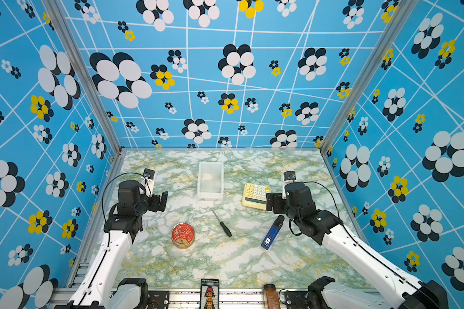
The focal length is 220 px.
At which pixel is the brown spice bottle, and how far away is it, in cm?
(273, 305), 70.9 cm
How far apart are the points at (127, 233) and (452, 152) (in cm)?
91.4
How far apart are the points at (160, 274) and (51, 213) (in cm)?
44.8
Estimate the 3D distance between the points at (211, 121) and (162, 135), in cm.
28.6
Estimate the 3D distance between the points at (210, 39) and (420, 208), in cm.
93.5
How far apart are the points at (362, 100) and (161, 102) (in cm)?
91.1
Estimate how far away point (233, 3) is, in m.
0.752
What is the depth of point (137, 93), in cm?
101.0
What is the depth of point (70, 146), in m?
0.860
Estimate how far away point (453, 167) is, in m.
0.608
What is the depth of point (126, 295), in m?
0.585
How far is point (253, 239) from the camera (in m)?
0.896
